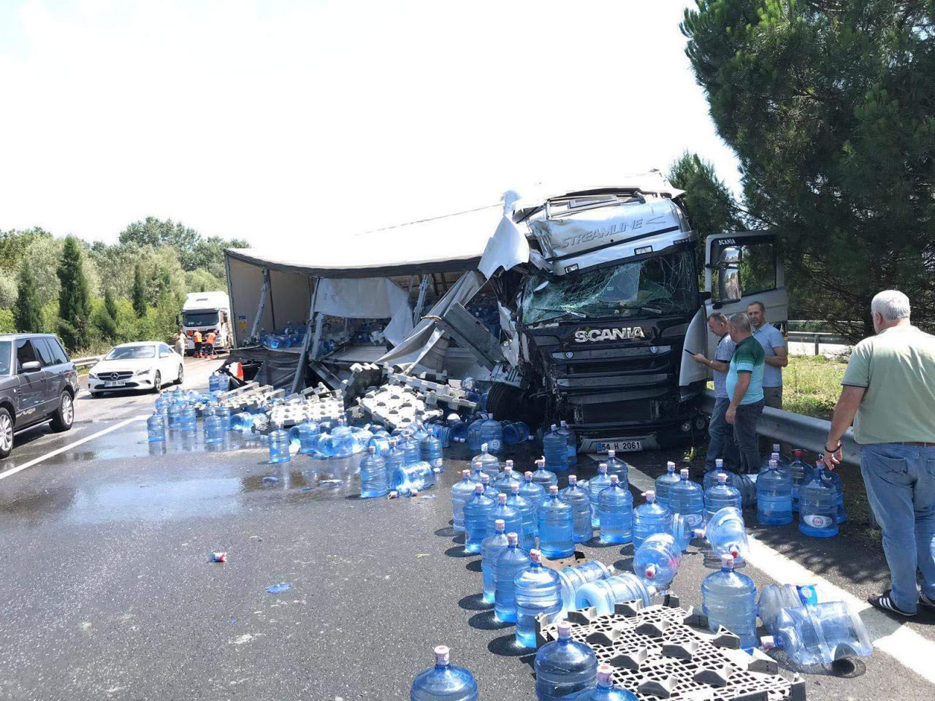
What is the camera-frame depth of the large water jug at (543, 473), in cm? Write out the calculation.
Edges: (538, 459), (556, 485)
Physical size across the view ≈ 29.8 cm
Size in the image = √((556 − 538)² + (485 − 459)²) = 32 px
Focal length ≈ 710 px
Distance = focal length × physical size ÷ size in the image = 710 × 29.8 ÷ 32 = 661.2 cm
